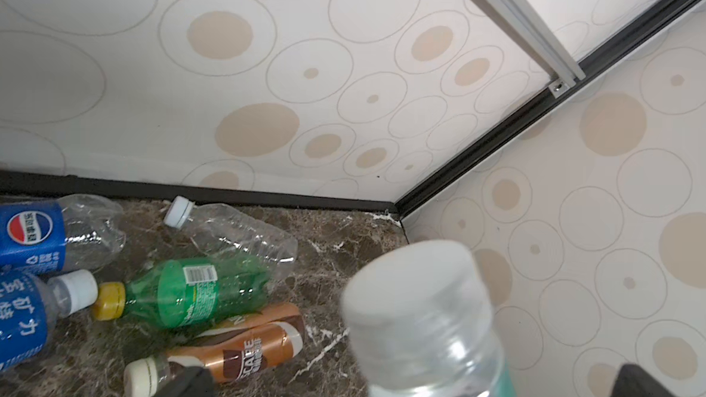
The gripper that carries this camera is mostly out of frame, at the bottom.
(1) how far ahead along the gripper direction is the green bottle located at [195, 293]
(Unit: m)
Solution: 0.238 metres
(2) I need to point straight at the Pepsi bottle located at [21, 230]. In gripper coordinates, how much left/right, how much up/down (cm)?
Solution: Left 30.6 centimetres and down 10.1 centimetres
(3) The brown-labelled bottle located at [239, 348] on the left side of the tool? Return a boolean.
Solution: True
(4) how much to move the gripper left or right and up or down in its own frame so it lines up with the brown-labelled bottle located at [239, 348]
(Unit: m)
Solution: Left 0.166 metres and down 0.246 metres
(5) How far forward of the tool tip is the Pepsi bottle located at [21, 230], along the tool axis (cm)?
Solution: 20.4 centimetres
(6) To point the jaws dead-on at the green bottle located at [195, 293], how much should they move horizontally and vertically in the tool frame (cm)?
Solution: Left 20.6 centimetres and down 19.6 centimetres
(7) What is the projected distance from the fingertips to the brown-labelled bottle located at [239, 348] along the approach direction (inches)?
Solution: 8.6 inches
